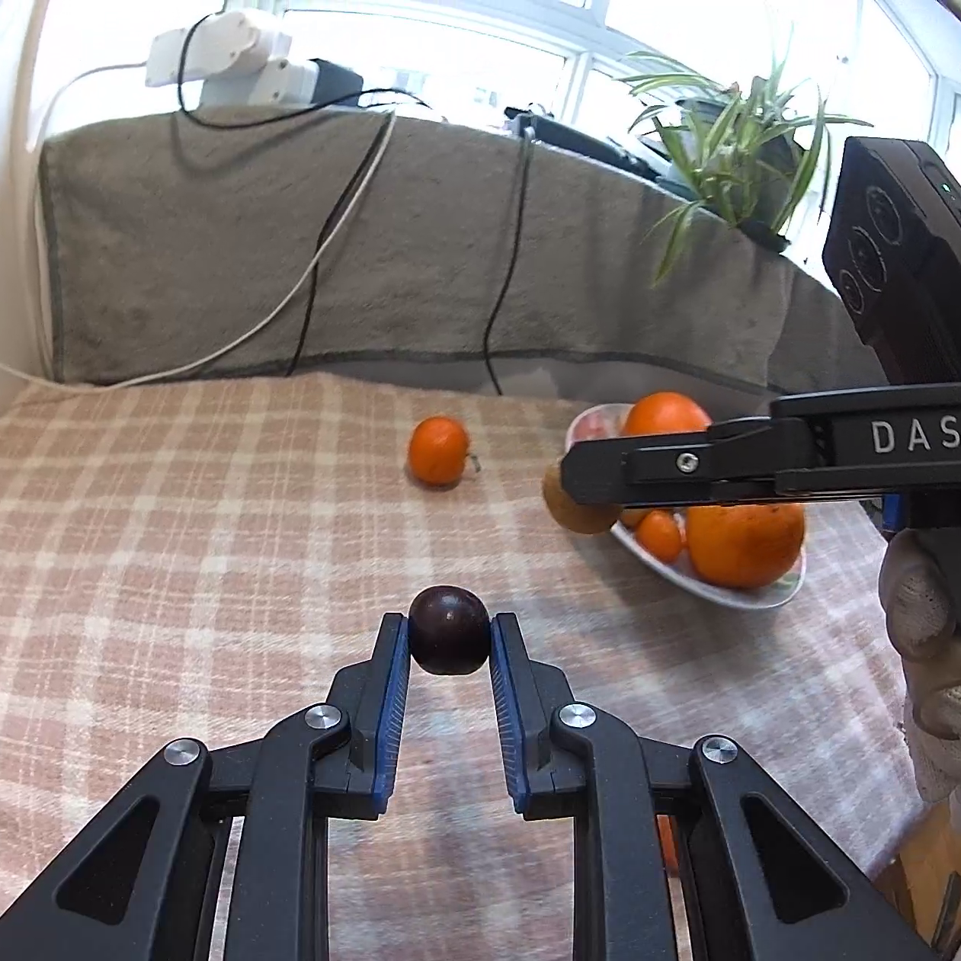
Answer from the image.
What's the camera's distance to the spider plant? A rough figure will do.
7 inches
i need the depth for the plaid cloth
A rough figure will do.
7 inches
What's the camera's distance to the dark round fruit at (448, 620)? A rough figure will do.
4 inches
